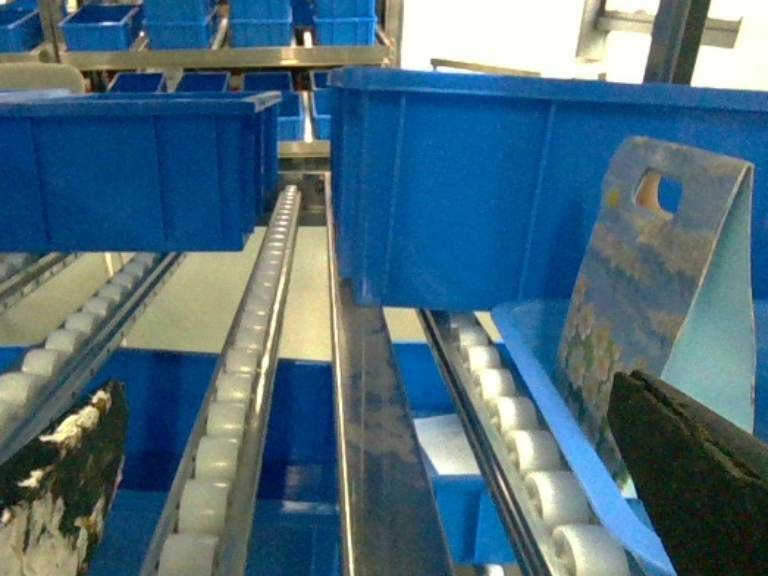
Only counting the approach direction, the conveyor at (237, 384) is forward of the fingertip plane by 22.5 cm.
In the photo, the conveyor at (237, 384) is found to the left of the gripper.
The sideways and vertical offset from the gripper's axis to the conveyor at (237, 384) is 6.6 cm to the left and 20.1 cm down.
